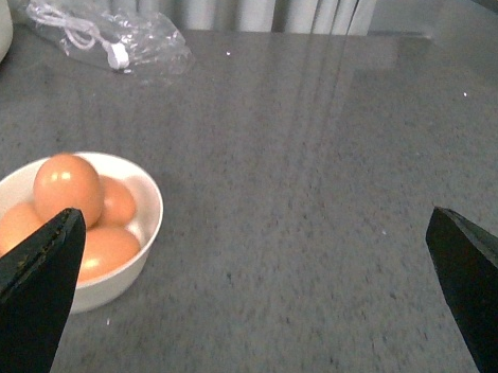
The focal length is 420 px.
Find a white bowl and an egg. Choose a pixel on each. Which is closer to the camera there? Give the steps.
White bowl: pixel (15, 189), depth ≈ 29.5 cm
Egg: pixel (67, 179), depth ≈ 25.6 cm
Depths: 25.6 < 29.5
Closer: egg
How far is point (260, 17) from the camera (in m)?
0.689
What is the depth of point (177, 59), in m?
0.541
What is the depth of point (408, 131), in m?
0.485
